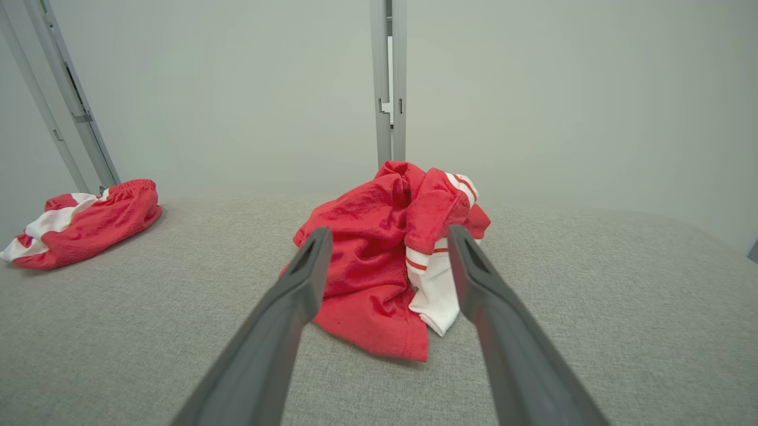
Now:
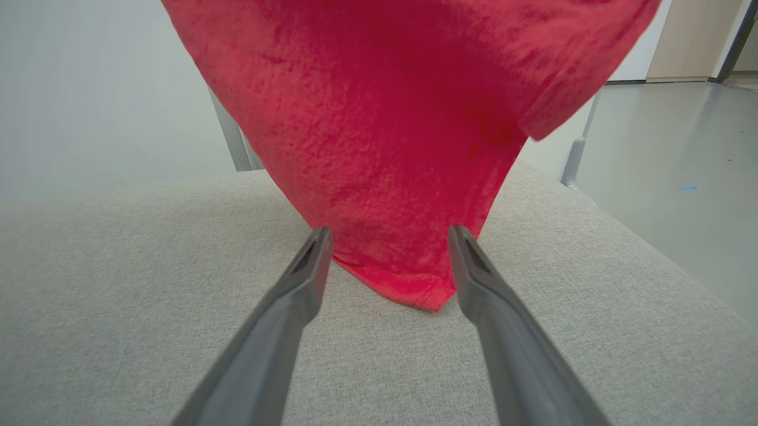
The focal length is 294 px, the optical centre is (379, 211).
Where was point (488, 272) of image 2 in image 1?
on the gripper
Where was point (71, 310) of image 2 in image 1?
hidden
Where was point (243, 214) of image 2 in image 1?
hidden
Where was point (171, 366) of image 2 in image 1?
[372, 376]
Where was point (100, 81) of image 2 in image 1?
[294, 105]
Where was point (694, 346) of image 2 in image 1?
out of view
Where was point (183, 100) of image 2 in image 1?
[351, 127]
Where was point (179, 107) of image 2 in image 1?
[347, 132]
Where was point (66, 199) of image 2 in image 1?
[266, 197]
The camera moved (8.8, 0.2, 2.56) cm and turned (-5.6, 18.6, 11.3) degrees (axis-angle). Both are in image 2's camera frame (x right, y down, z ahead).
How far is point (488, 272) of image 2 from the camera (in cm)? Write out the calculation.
Same point in image 1: it moves with the camera, so can't triangulate
Estimated depth ≈ 8.6 cm
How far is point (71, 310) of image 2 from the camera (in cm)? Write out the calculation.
Same point in image 1: hidden, so can't triangulate
Estimated depth ≈ 23.1 cm
